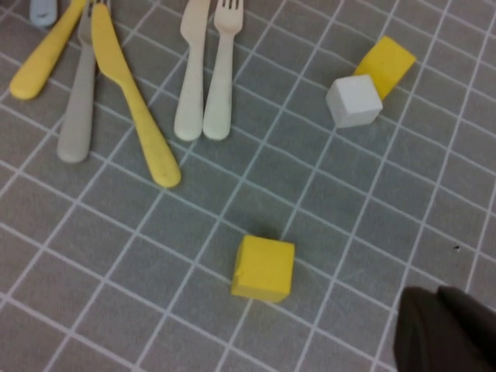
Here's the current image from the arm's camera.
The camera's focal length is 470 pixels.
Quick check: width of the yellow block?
39mm
